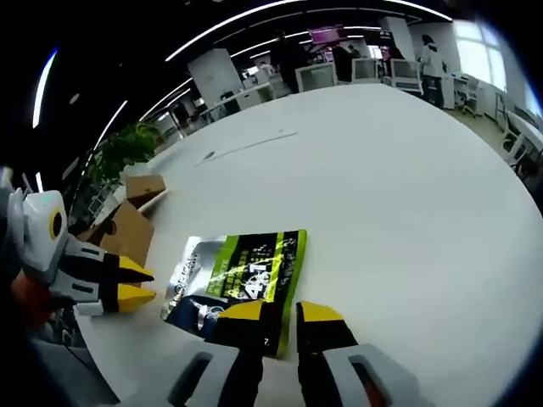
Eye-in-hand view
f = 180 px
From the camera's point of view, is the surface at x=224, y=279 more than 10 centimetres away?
yes
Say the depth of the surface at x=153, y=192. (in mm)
331 millimetres
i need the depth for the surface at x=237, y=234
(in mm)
208 millimetres
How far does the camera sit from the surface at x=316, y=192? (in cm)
21.2 centimetres
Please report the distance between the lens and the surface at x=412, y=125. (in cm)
25.1 centimetres
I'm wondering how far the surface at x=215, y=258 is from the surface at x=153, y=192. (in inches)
10.8 inches
